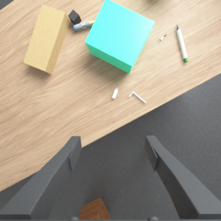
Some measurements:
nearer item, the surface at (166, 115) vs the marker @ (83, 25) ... the marker @ (83, 25)
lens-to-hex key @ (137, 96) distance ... 0.377m
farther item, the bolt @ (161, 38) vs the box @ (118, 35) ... the bolt
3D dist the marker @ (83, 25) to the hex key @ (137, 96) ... 0.295m
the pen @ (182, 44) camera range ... 0.352m
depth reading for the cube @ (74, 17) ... 0.363m
